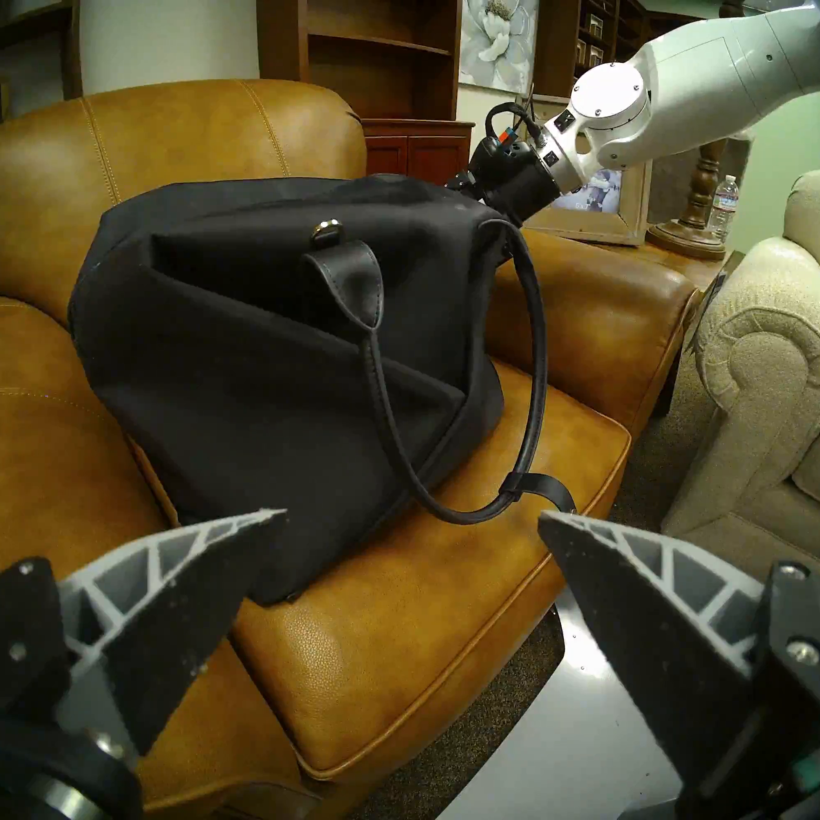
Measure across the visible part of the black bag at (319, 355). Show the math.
Real size ~ 30.2 cm
Opposite edges: (265, 179), (373, 531)
Apparent size = sqrt((373 - 265)**2 + (531 - 179)**2) = 368 px
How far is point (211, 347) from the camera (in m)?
0.21
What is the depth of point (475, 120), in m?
2.41
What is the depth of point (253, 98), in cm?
63.9
